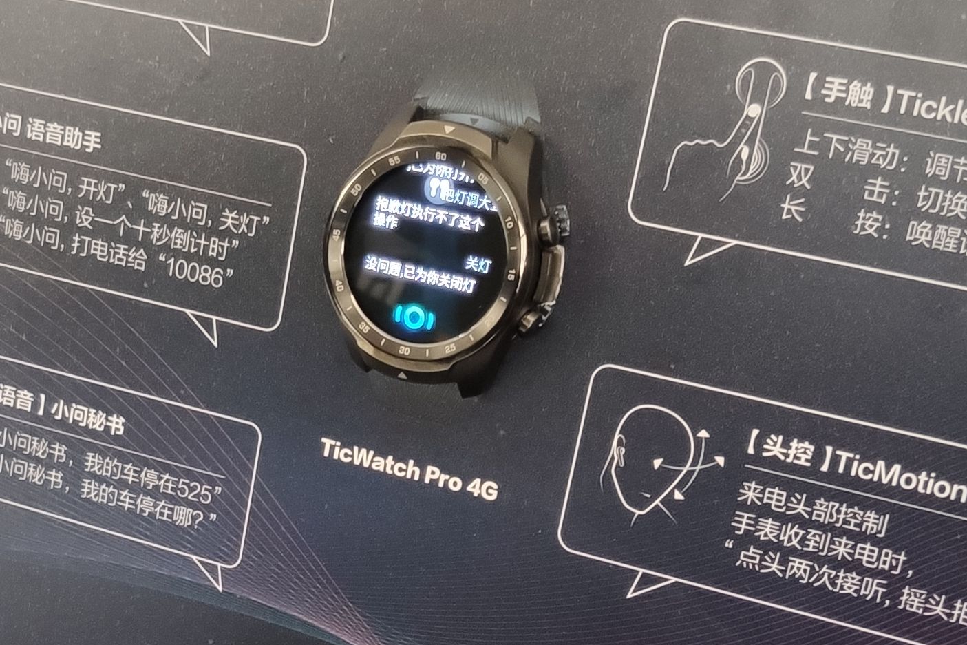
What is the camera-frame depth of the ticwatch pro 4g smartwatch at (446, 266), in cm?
42.4
